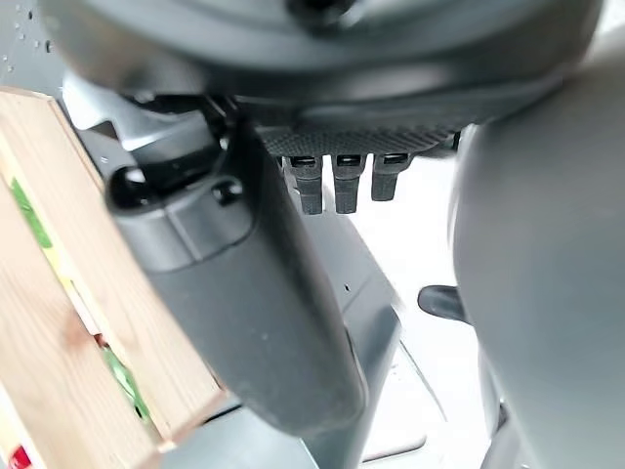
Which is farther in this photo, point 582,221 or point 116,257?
point 116,257

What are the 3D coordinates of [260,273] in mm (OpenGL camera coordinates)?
(-11, -6, -64)

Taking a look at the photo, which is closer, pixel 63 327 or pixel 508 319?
pixel 508 319

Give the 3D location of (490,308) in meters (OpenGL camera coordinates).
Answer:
(0.065, -0.024, -0.107)

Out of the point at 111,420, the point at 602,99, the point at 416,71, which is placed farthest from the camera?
the point at 111,420

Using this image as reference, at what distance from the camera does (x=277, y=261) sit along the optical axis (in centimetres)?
6.5

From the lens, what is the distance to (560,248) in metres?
0.085

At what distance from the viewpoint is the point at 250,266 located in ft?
0.204

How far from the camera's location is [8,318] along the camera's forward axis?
240 mm

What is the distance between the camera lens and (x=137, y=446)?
266mm

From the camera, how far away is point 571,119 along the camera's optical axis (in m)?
0.082

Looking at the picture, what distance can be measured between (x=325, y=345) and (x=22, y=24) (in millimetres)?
552

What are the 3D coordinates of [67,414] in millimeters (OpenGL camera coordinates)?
(-203, -142, -241)

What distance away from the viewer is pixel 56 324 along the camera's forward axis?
262 millimetres

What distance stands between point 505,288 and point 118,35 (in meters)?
0.119

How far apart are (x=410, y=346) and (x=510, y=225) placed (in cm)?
67.2

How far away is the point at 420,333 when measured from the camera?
68.1 centimetres

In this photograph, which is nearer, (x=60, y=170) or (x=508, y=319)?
(x=508, y=319)

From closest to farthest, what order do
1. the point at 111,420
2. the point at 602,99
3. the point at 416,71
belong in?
the point at 416,71 < the point at 602,99 < the point at 111,420

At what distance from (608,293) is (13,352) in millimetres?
363

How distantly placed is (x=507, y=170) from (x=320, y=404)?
9.5 cm

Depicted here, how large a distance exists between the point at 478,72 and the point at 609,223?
0.059m

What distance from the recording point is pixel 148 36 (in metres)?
0.041
